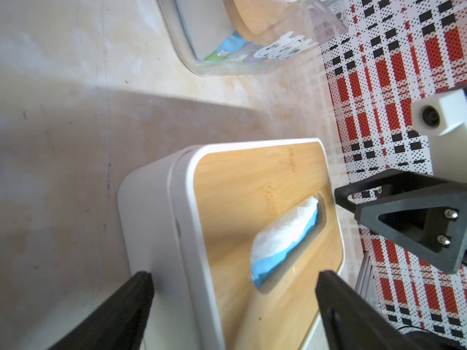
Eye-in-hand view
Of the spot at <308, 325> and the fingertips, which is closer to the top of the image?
The fingertips
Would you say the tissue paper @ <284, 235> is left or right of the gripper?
Right
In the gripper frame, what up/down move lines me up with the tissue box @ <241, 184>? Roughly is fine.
Up: 4 centimetres
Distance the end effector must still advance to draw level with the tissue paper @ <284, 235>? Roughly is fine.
4 centimetres
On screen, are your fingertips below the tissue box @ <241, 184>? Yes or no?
Yes
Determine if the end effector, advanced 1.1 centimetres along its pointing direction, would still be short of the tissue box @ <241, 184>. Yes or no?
Yes
